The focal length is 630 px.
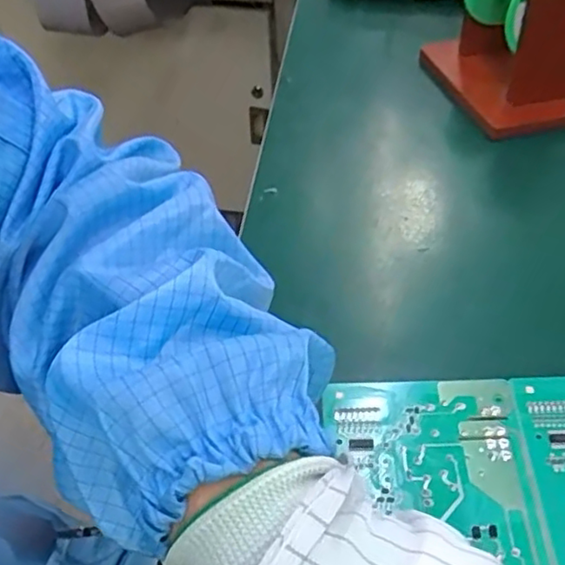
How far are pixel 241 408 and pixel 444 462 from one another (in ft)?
0.345

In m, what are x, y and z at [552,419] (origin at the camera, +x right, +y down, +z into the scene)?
(0.112, 0.057, 0.257)

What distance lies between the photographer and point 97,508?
199mm

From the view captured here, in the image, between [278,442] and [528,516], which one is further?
[528,516]

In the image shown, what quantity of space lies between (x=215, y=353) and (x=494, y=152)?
37.1cm

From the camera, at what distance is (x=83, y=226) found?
0.804 ft

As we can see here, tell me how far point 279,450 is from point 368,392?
0.316 feet

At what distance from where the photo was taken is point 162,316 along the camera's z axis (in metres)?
0.204

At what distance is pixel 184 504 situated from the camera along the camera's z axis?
175 millimetres

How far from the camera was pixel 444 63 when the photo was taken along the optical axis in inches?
21.30

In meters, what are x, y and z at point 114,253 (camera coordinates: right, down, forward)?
(-0.062, -0.010, 0.237)

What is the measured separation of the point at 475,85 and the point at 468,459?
35.5 cm

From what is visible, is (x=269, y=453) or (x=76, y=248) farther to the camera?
(x=76, y=248)

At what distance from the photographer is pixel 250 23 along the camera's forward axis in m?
1.138

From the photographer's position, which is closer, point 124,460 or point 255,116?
point 124,460

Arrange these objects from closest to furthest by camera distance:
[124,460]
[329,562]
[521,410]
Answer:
1. [329,562]
2. [124,460]
3. [521,410]

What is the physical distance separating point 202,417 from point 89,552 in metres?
0.294

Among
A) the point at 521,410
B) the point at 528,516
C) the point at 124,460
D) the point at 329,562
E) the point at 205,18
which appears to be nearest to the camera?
the point at 329,562

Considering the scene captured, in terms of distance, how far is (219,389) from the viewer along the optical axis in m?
0.188

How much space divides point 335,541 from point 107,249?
0.133m

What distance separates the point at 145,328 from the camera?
20.2 centimetres

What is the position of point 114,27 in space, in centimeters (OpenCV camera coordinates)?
(-25.7, -38.8, 101.0)

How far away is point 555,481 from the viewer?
0.240 metres
